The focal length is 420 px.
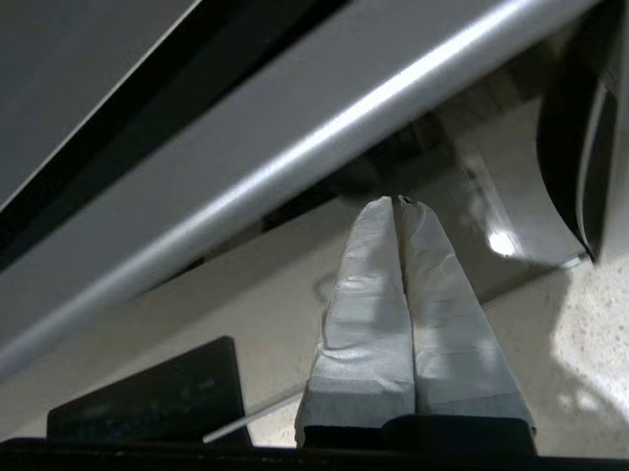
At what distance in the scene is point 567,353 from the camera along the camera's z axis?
0.282m

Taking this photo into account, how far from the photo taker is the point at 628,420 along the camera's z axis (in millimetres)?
255

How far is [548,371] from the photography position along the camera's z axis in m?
0.285

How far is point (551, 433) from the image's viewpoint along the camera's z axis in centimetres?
27.6

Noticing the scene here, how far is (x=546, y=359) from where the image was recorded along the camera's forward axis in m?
0.287

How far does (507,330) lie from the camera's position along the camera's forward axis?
1.008ft

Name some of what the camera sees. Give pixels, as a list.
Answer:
- silver handle bar [327, 131]

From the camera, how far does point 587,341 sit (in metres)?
0.277

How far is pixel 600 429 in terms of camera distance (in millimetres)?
262
